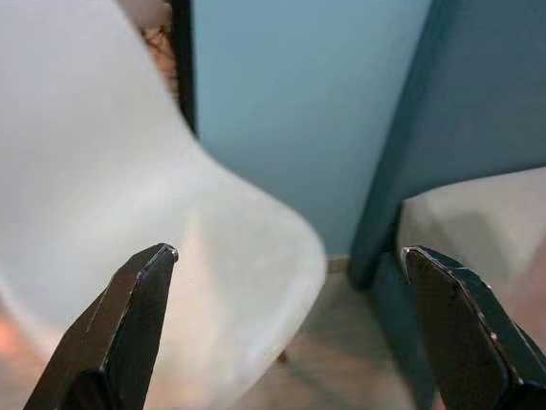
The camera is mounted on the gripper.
Range to the spot at 383,120?
A. 80.9 cm
B. 148.4 cm
A
How far does the spot at 480,285 lie from the point of view of this shot?
A. 12.9 cm
B. 8.5 cm
B
For this image, determine the depth of the spot at 353,370.
A. 186.4 cm
B. 90.2 cm
C. 795.5 cm
D. 385.1 cm
B
Let me know the depth of the spot at 301,253.
A. 97.4 cm
B. 64.1 cm
B
How much distance lies between the spot at 383,120 and the spot at 215,313, point to point?
A. 51.6 cm
B. 99.3 cm
A
The spot at 146,308 — depth?
A. 8.7 cm
B. 12.2 cm
A
